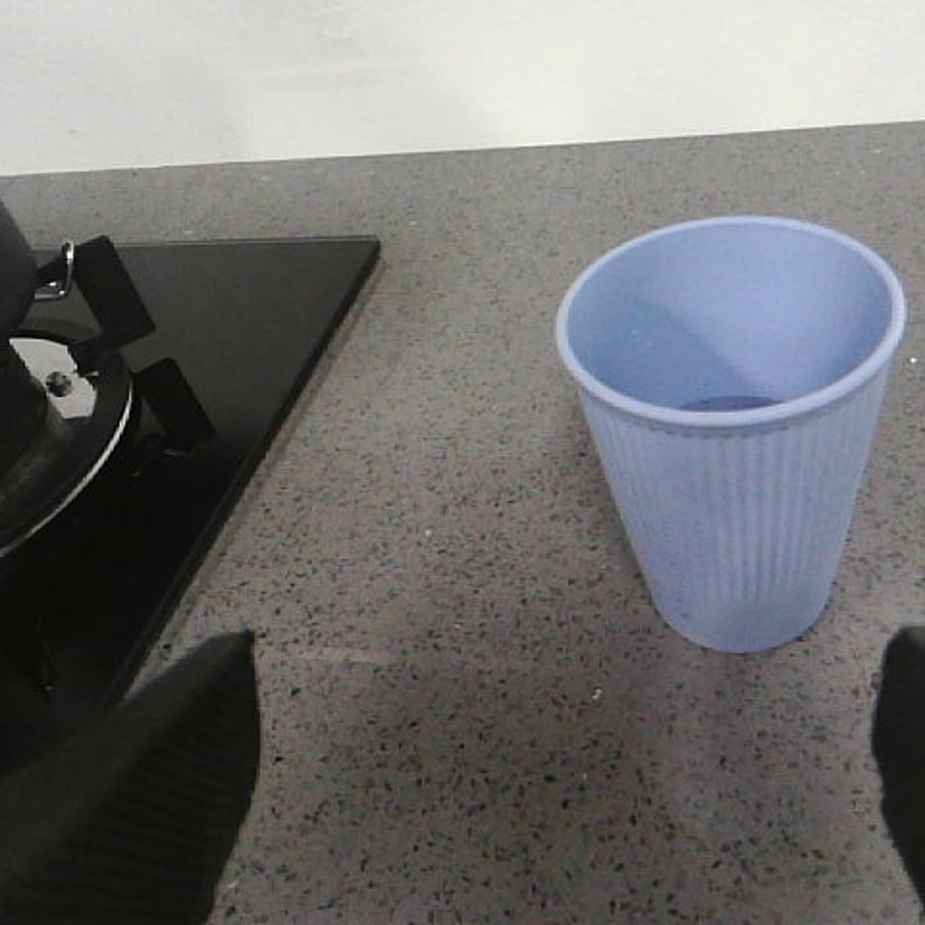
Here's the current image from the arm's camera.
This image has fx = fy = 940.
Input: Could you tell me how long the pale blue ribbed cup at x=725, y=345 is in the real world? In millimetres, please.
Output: It's 115 millimetres long.
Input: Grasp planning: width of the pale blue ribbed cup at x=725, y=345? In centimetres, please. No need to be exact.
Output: That'd be about 7 centimetres.
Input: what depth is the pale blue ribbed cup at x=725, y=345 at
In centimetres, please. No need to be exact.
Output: Its depth is about 27 centimetres.
